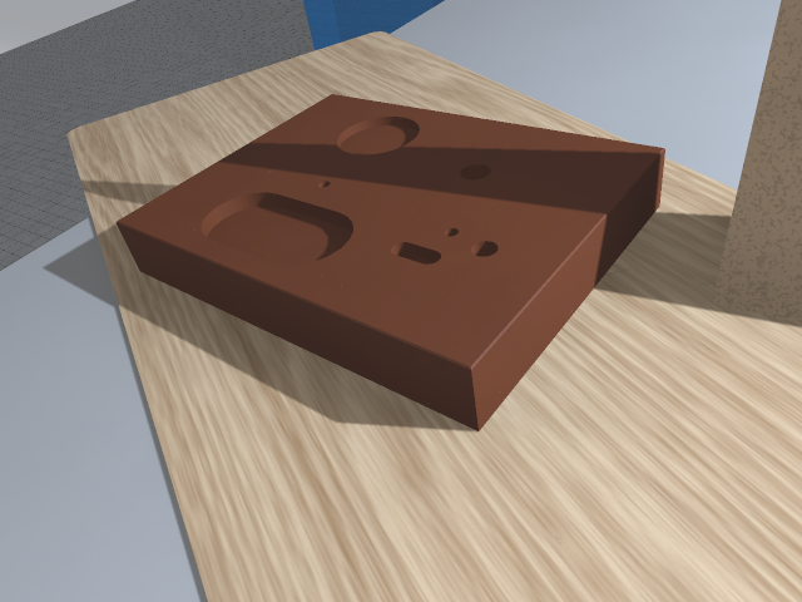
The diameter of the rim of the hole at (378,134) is 1.4 inches.
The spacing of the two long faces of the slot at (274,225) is 1.3 inches.
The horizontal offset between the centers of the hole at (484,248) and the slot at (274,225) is 3.0 inches.
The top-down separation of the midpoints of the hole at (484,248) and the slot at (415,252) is 0.8 inches.
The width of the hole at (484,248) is 0.3 inches.
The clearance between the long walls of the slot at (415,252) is 0.3 inches.
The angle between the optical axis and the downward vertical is 52°.
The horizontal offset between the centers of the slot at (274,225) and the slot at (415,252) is 2.2 inches.
